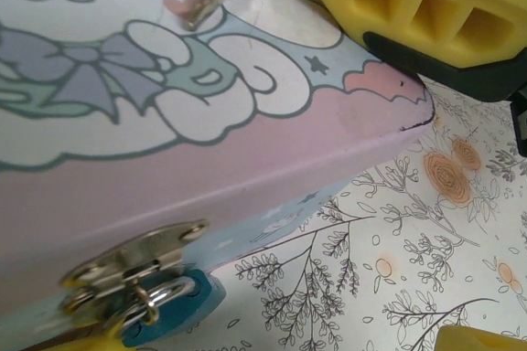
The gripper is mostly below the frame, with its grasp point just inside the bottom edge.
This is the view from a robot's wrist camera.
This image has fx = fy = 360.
Aligning the TCP with the padlock at (172,309) requires a shift to the left.
